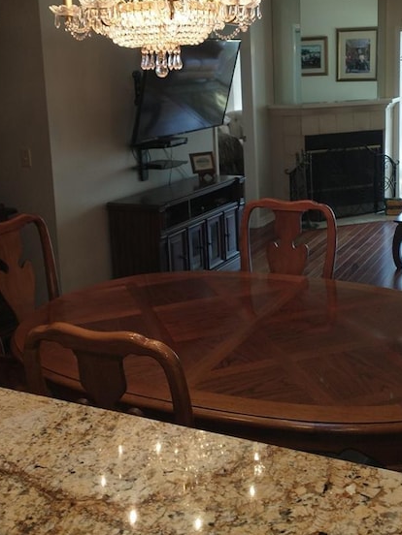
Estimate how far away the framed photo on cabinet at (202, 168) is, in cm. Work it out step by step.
Endpoints: (202, 152), (202, 184)
Real span ≈ 26.5 cm
Span in pixels = 184 − 152 = 32 px
Focal length ≈ 630 px
Distance from the camera = focal length × real span / span in pixels = 630 × 26.5 / 32 = 521.7 cm
